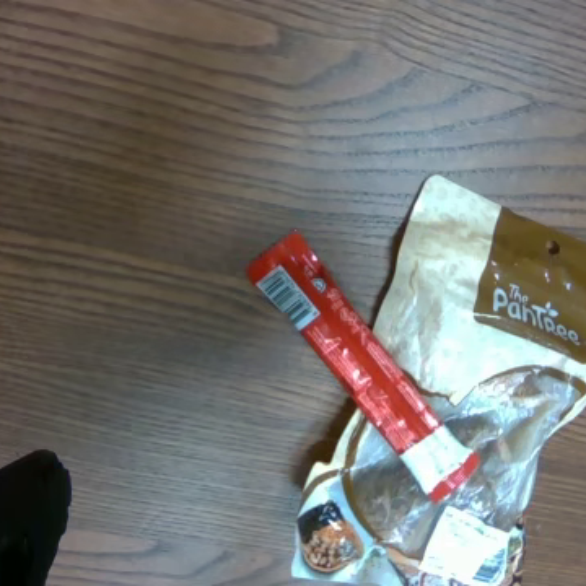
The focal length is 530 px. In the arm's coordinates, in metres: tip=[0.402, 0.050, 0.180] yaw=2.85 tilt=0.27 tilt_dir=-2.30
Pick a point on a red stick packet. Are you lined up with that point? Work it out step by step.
Red stick packet: at (287, 274)
Going straight down, the gripper lands at: (300, 286)
Offset right in the picture ≈ -0.007 m
Offset up in the picture ≈ 0.005 m
Picture right, in the arm's axes = (cos(yaw), sin(yaw)) = (cos(2.85), sin(2.85)) = (-0.958, 0.287)
Picture up, in the arm's axes = (-sin(yaw), cos(yaw)) = (-0.287, -0.958)
Move = offset right × picture right + offset up × picture up = -0.007 × (-0.958, 0.287) + 0.005 × (-0.287, -0.958) = (0.005, -0.007) m
Goal = tip + move = (0.402, 0.050) + (0.005, -0.007) = (0.407, 0.043) m
Distance to move = √(0.005² + (-0.007)²) = 0.009 m
Lined up (within 0.02 m)? 0.009 < 0.02, so yes
